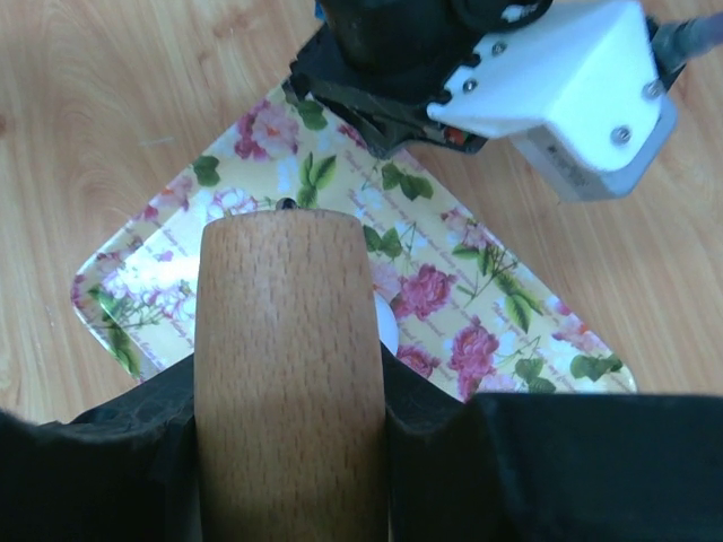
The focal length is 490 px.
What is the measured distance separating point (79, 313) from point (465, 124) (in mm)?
243

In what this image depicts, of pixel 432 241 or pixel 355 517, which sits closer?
pixel 355 517

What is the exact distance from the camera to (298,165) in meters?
0.31

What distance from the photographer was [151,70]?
31.1cm

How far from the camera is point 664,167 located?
13.51 inches

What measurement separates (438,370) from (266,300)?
0.789 feet

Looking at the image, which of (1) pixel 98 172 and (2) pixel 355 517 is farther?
(1) pixel 98 172

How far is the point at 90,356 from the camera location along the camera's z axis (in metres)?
0.29

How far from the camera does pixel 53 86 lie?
0.30 metres

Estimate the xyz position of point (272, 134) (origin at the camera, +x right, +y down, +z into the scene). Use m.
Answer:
(-0.058, -0.089, 0.312)

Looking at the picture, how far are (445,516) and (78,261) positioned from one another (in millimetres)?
310

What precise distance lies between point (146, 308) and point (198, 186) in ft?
0.27

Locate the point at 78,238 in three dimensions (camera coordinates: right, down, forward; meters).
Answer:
(-0.181, -0.021, 0.294)

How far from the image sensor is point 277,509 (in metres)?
0.08

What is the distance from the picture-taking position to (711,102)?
1.156 ft

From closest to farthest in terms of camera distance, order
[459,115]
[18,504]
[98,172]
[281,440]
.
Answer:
[18,504]
[281,440]
[459,115]
[98,172]

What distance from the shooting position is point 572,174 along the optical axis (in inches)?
6.73

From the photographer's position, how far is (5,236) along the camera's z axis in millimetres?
288

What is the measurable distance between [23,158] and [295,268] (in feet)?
1.00

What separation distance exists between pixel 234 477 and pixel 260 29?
319mm

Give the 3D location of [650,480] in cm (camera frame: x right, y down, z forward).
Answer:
(1.9, 1.4, 3.4)

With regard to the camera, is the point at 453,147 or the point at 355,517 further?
the point at 453,147

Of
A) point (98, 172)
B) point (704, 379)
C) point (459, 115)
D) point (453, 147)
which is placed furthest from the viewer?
point (704, 379)
